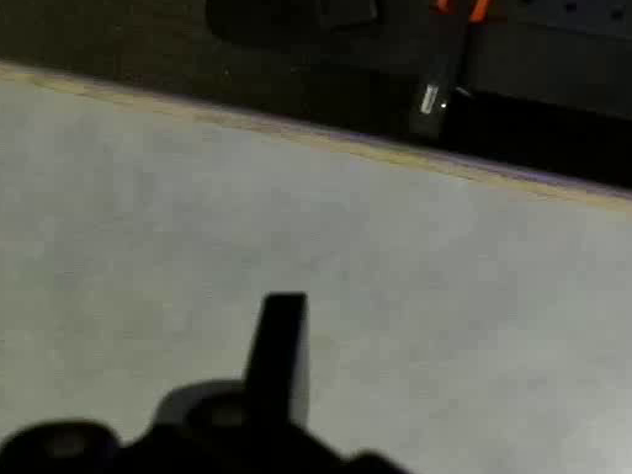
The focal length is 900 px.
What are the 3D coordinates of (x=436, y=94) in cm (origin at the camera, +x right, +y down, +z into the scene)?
(6.9, -8.1, 50.9)

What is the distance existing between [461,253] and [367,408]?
115mm

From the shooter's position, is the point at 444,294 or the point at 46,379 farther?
the point at 46,379

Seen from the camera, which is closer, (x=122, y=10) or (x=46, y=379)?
(x=46, y=379)

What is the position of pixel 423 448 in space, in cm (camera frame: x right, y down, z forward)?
(6.6, 13.0, 55.2)

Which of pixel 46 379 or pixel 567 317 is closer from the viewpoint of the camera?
pixel 567 317

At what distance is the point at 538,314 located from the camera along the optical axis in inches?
20.47

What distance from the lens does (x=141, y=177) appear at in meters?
0.591

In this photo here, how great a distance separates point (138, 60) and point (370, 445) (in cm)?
105.0

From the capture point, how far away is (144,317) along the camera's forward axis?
60.3 centimetres

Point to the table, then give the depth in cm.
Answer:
(32, 209), 62.1 cm

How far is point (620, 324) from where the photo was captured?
505 mm

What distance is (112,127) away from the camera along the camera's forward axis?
0.593 meters

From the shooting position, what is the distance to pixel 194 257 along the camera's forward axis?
1.926ft

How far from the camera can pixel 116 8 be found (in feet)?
4.846

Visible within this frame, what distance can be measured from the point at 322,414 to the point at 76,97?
0.258m

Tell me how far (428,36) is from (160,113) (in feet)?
0.576

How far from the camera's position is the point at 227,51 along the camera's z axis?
1423mm
